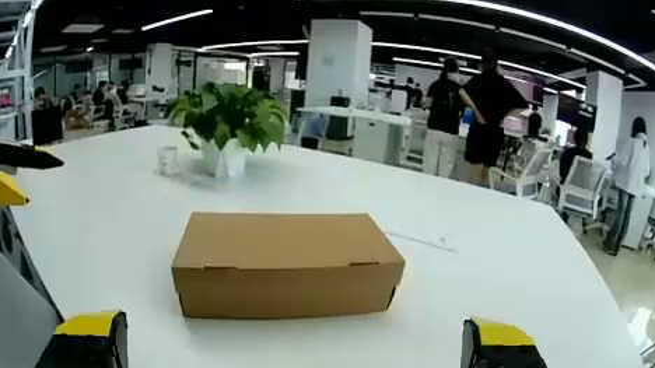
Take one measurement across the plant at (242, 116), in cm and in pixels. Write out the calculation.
Actual size ≈ 35.4 cm
Endpoints: (169, 115), (284, 118)
Size in the image = √((284 − 169)² + (118 − 115)²) = 115 px
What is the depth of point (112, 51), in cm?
530.3
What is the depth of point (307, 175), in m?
1.009
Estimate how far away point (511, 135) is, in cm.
243.3
